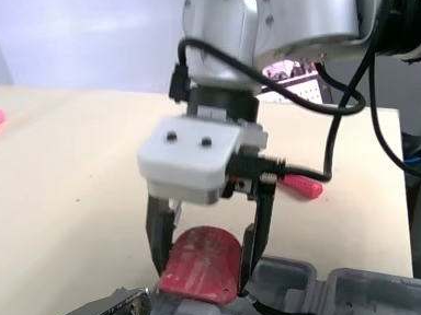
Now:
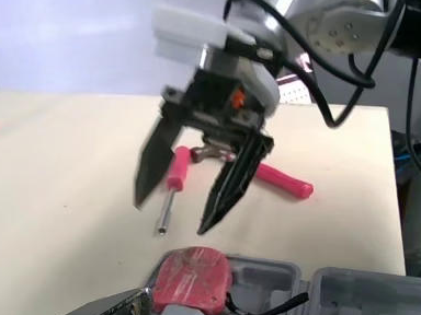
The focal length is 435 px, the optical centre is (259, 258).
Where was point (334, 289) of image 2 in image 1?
[350, 290]
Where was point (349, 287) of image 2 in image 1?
[360, 287]
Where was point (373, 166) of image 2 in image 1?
[385, 168]
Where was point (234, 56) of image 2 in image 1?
moved
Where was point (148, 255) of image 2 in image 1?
hidden
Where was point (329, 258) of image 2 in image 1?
[340, 258]
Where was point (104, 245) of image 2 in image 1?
[117, 240]
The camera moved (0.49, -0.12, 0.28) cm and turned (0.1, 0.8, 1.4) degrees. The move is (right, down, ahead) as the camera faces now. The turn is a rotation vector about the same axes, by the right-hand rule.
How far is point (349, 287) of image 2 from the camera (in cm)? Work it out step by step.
Match in image 1: (360, 287)
Lens distortion: small
Without the rotation = (360, 287) rotated by (-0.1, -0.8, -1.4) degrees = (354, 285)
Disparity in x = 354 - 349 = 5 px, too small to triangulate
Estimated depth ≈ 33.5 cm
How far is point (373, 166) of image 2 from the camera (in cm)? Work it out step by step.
Match in image 1: (385, 168)
Lens distortion: small
Without the rotation = (385, 168) rotated by (-0.1, -0.8, -1.4) degrees = (376, 166)
Disparity in x = 376 - 373 = 3 px, too small to triangulate
Estimated depth ≈ 51.9 cm
